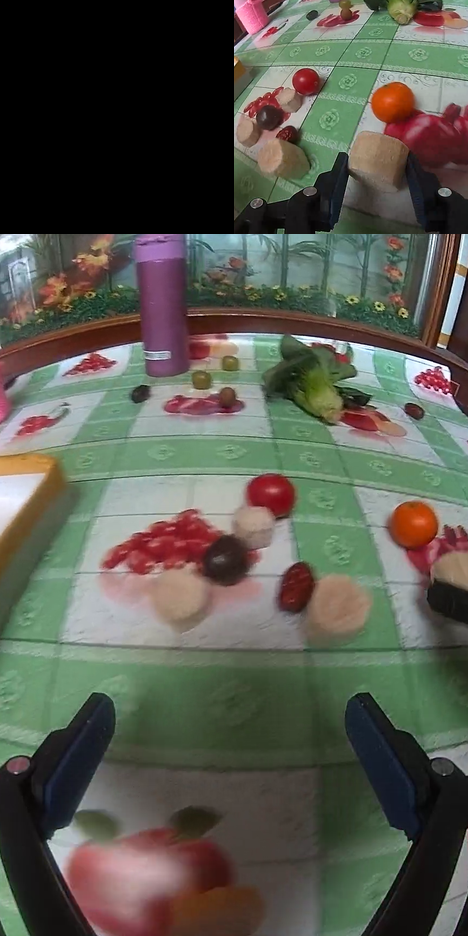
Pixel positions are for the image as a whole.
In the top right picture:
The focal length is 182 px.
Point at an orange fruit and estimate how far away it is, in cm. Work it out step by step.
Pixel: (393, 102)
Opposite edges: (371, 109), (414, 96)
Apparent span = sqrt((414 - 371)^2 + (109 - 96)^2) = 45 px
Physical span: about 3.6 cm
Distance = focal length * physical span / apparent span = 182 * 3.6 / 45 = 14.6 cm
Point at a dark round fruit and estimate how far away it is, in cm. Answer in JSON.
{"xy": [269, 117], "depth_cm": 16.8}
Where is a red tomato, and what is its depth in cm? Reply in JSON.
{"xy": [306, 81], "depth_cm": 17.8}
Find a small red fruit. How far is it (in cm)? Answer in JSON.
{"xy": [288, 133], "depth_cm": 15.3}
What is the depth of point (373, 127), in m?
0.157
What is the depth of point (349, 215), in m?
0.117
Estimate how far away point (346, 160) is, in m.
0.107
